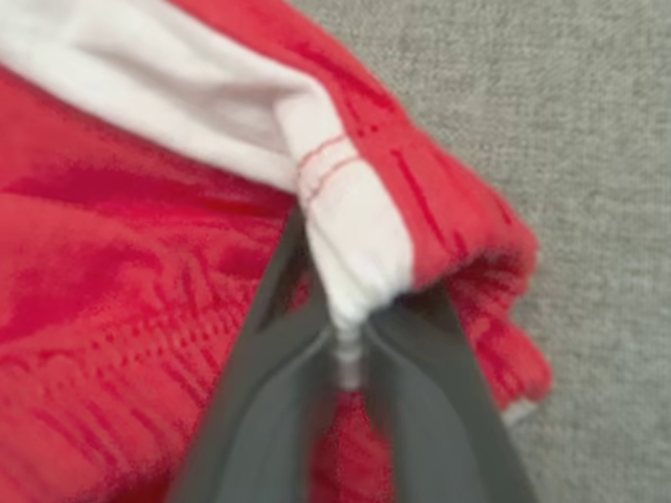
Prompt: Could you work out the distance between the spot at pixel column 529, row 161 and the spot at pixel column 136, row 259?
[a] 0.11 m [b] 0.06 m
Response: b

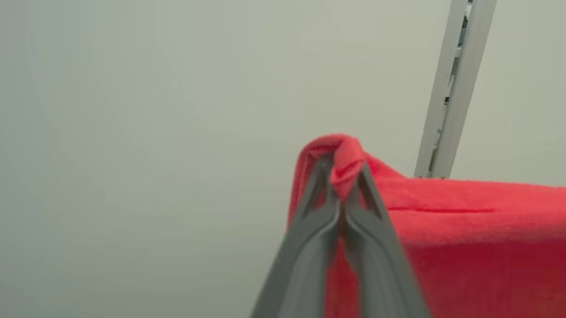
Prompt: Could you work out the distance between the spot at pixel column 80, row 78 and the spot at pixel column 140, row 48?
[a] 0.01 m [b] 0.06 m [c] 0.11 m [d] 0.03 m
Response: c

